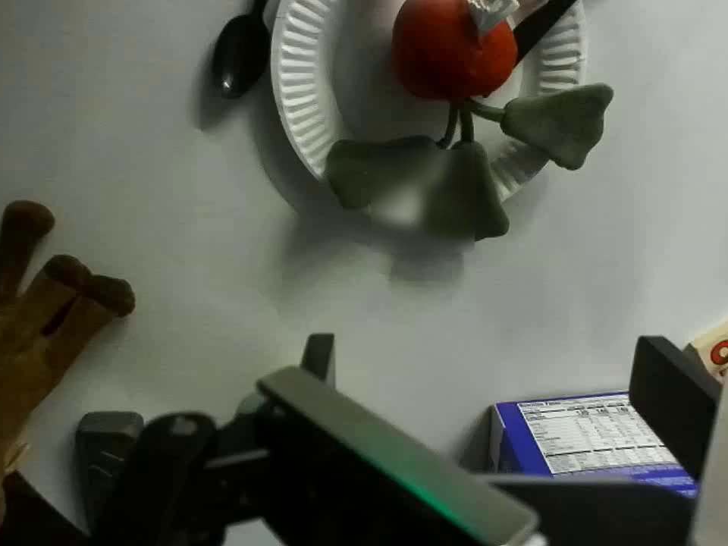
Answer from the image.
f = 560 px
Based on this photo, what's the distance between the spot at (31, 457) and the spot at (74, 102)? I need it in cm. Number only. 35.7
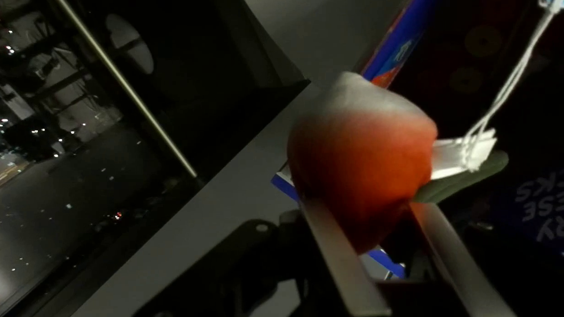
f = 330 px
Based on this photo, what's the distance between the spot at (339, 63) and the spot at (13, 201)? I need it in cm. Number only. 220.3
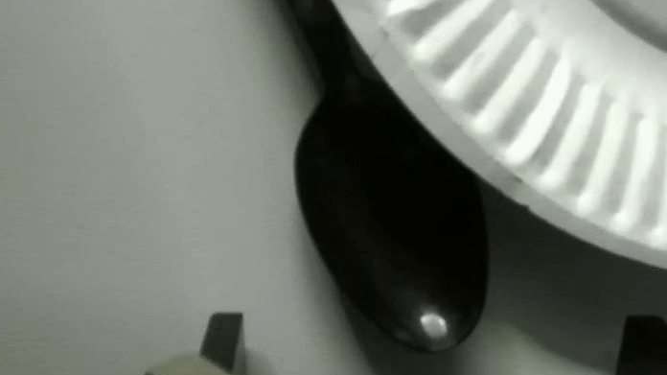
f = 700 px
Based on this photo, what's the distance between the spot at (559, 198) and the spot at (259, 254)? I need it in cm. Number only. 6.6
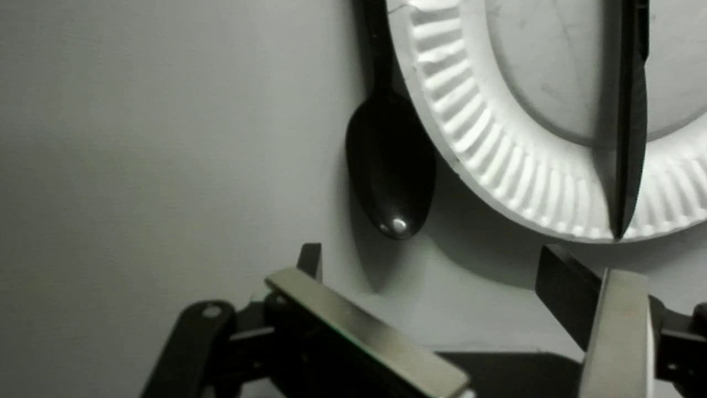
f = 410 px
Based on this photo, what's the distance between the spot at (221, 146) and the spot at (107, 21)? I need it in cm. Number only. 5.6
